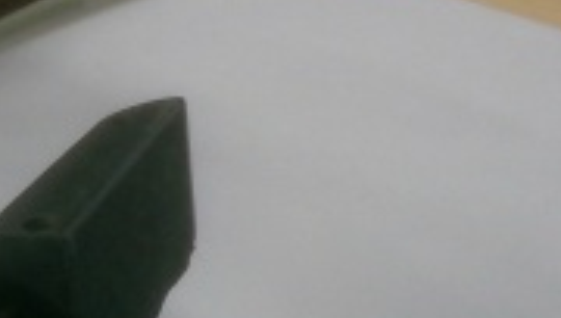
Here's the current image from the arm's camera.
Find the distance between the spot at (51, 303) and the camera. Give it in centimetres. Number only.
7.1
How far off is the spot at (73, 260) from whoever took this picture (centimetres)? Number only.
7.0
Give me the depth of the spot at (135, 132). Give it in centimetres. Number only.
8.9
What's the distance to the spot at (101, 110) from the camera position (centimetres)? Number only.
41.9
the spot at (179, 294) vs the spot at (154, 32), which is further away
spot at (154, 32)
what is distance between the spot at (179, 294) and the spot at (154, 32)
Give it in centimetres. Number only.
21.4
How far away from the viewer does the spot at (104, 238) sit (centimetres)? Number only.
7.6
